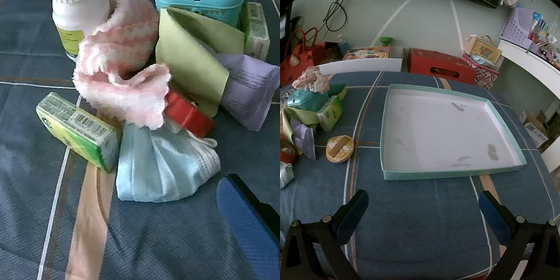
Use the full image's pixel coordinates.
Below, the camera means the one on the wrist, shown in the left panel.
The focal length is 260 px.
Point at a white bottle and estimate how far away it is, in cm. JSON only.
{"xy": [79, 0], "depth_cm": 22.2}
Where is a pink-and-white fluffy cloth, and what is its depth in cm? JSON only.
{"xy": [121, 64], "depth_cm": 20.7}
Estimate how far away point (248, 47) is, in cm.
21.8
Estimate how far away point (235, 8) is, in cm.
19.2
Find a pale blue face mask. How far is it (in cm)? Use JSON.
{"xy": [160, 170], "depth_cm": 18.1}
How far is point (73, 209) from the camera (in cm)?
19.3
